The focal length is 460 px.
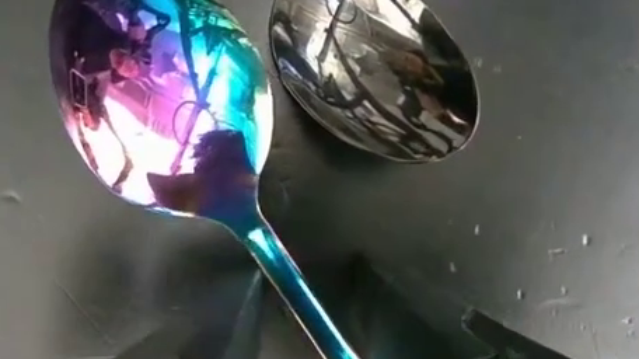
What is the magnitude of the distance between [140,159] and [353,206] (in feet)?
0.149

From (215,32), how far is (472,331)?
6.2 centimetres

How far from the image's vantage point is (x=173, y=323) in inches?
2.68

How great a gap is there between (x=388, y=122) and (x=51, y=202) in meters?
0.072

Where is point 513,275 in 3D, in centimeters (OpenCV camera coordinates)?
(4.2, 2.1, 10.2)

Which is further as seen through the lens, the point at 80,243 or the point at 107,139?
the point at 80,243

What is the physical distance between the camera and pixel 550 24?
100 mm

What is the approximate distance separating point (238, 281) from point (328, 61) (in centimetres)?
4.6

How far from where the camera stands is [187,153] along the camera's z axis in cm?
7.4

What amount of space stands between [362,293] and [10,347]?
0.079 m

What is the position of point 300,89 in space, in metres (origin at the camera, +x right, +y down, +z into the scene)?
(-0.004, -0.017, 0.087)

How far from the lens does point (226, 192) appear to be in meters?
0.077

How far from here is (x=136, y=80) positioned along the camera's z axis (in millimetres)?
72

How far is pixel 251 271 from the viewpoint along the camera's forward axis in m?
0.091

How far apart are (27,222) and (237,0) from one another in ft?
0.214

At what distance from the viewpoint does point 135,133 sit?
0.073 meters

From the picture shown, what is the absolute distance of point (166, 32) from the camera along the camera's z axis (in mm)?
73

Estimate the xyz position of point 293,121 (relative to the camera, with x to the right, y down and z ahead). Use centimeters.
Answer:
(-0.6, -1.2, 9.7)

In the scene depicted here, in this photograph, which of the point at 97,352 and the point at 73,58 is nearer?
the point at 73,58

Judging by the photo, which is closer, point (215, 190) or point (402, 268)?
point (215, 190)

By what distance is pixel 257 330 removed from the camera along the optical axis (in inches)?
3.54
